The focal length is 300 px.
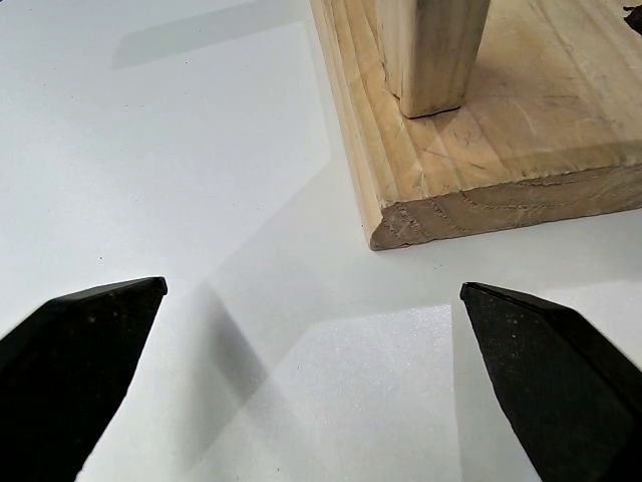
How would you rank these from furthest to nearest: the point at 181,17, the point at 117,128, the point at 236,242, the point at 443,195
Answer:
1. the point at 181,17
2. the point at 117,128
3. the point at 236,242
4. the point at 443,195

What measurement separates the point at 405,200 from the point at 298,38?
0.471ft

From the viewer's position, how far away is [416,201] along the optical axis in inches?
3.32

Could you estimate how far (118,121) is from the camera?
0.502 ft

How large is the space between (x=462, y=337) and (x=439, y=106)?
7.1 cm

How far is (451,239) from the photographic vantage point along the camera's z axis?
4.21 inches

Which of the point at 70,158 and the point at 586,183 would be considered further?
the point at 70,158

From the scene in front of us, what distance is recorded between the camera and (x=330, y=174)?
0.409 feet

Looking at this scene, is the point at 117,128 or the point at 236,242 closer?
the point at 236,242

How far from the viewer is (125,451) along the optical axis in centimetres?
8.6

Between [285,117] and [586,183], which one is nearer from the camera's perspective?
[586,183]

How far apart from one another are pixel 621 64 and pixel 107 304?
6.59 inches

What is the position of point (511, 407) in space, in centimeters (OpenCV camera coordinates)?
(4.3, 3.2, 6.9)

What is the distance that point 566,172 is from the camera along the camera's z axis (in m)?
0.082

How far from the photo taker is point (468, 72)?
8.4 centimetres

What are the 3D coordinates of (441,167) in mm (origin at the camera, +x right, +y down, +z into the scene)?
(35, -27, 87)

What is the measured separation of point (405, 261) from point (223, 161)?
0.090 m

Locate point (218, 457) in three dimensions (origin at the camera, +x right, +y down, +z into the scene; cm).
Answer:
(-2.8, 5.3, 8.4)

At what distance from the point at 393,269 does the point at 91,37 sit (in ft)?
0.812

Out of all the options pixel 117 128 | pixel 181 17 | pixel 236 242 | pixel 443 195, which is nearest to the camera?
pixel 443 195

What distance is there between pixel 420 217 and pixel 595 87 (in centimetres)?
6.9

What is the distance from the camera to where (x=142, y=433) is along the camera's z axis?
0.288ft

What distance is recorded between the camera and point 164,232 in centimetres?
12.0
